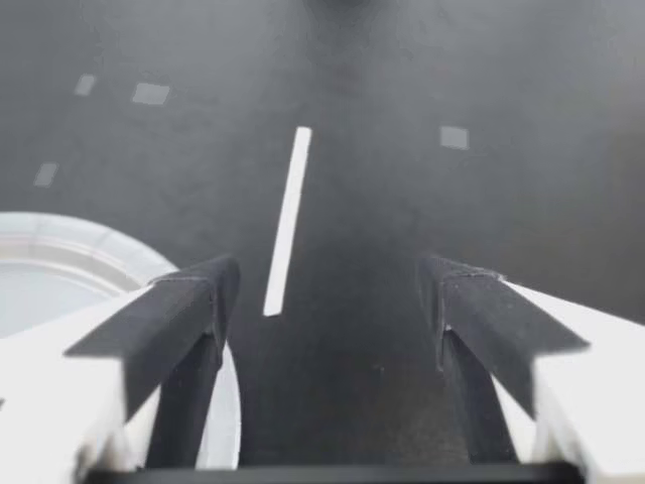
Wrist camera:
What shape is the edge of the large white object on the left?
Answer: Its visible edge is curved, like part of a circle.
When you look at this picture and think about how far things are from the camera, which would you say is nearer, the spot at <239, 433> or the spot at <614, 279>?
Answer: spot at <239, 433>
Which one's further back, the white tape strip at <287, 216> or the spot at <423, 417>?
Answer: white tape strip at <287, 216>
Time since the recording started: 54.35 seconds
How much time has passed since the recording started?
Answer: 54.35 seconds have passed.
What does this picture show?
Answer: A two-fingered gripper is above a dark surface with a thin white strip, a few small pale patches and part of a white plate-like object on the left.
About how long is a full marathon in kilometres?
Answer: A full marathon is about 42.2 kilometres long.
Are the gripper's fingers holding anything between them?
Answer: No, there is nothing held between the fingers.
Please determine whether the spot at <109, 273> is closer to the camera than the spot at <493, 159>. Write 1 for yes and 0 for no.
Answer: 1
